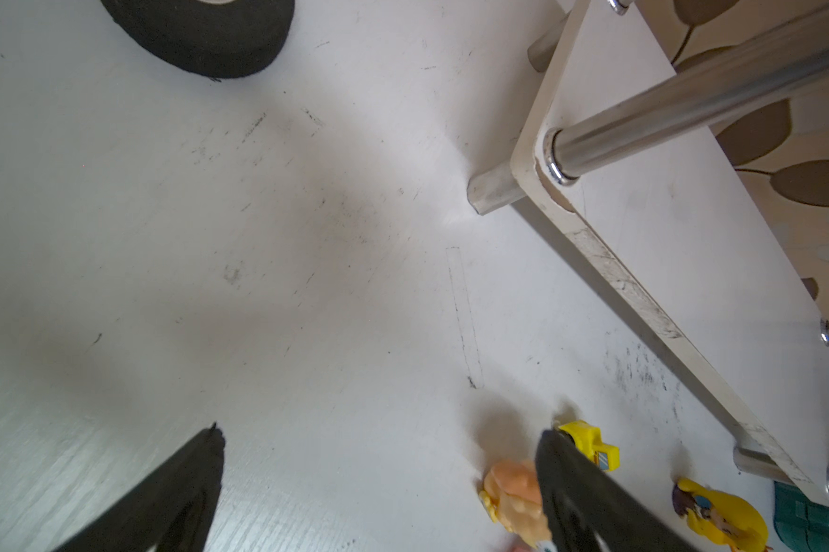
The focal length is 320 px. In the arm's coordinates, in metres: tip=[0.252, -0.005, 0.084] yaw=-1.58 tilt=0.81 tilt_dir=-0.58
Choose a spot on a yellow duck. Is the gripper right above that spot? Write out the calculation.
Yellow duck: pixel (721, 517)
Spot straight below the gripper: (307, 401)
Error right in the picture: about 0.377 m
Error up in the picture: about -0.126 m
Picture right, in the arm's axes = (cos(yaw), sin(yaw)) = (cos(-1.58), sin(-1.58)) = (-0.009, -1.000)
Picture up, in the arm's axes = (-sin(yaw), cos(yaw)) = (1.000, -0.009)
Move = error right * picture right + error up * picture up = 0.377 * (-0.009, -1.000) + (-0.126) * (1.000, -0.009) = (-0.129, -0.376) m
Target = tip + move = (0.252, -0.005) + (-0.129, -0.376) = (0.123, -0.381) m
Length of the move = sqrt((-0.129)^2 + (-0.376)^2) = 0.398 m
Lined up (within 0.02 m)? 0.398 >= 0.02, so no
